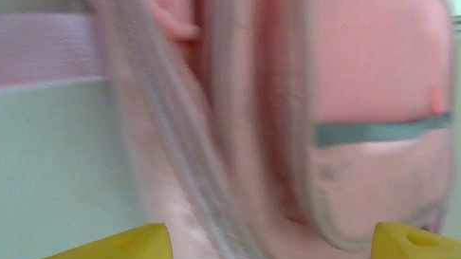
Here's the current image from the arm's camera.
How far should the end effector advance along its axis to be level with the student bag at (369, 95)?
Approx. 0.101 m.
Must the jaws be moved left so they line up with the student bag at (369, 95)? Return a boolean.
False
